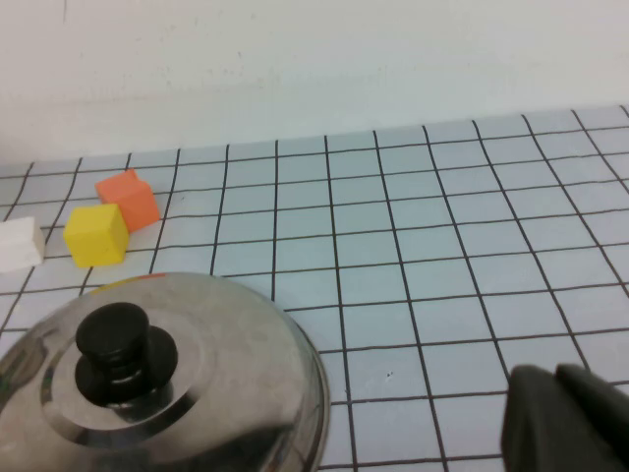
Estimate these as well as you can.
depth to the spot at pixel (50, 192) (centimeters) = 56.4
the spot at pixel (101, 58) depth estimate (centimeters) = 54.0
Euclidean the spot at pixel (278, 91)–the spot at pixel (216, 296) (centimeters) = 23.2
